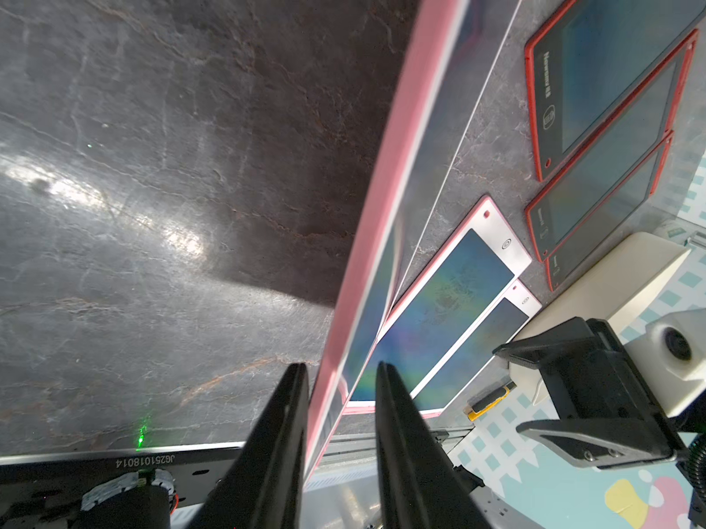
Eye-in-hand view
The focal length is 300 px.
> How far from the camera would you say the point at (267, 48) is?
It's 12.9 cm away.
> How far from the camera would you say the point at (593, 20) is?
It's 22.3 cm away.
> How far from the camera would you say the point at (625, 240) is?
It's 50.5 cm away.
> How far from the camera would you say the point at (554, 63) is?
It's 22.4 cm away.
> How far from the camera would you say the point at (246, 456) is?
It's 6.1 cm away.
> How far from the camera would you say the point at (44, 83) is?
It's 9.8 cm away.
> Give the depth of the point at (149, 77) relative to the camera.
I'd say 11.2 cm.
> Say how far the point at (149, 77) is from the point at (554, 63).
The distance is about 26.4 cm.
